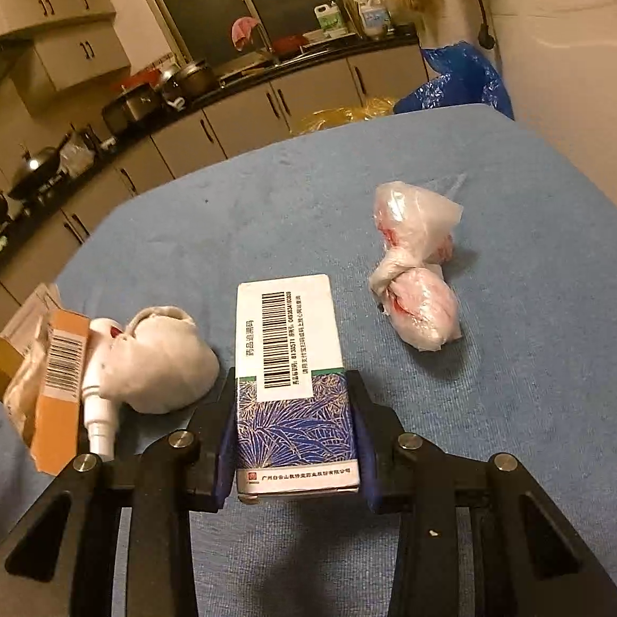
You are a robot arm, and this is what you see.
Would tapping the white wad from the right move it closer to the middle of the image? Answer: no
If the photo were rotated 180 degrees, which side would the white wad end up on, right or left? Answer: right
